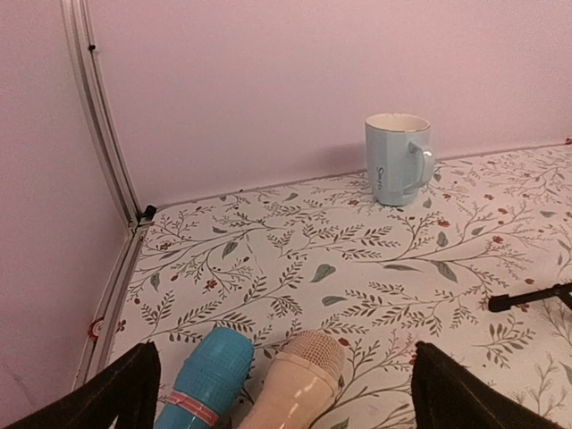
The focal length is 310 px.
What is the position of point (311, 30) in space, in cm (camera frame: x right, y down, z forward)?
(4.3, -27.3, 40.8)

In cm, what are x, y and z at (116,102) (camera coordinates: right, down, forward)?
(-26.2, -17.0, 41.1)

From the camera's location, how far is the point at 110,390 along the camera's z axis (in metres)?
0.063

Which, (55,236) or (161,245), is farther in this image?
(161,245)

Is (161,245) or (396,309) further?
(161,245)

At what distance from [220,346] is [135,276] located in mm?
192

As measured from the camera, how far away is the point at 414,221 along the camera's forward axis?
0.363 metres

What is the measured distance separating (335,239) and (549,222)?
313mm

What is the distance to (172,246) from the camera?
0.379 m

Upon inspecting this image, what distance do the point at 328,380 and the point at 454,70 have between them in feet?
1.813

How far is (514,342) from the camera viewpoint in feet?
0.633

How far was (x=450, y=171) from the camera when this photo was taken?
470mm

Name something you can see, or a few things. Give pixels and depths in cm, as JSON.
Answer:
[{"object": "back wall", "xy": [295, 89], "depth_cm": 45.0}]

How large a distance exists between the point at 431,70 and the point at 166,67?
0.444 m

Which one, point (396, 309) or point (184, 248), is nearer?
point (396, 309)

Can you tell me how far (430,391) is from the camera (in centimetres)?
7.7

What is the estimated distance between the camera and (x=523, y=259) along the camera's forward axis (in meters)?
0.271

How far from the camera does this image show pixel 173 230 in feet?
1.349
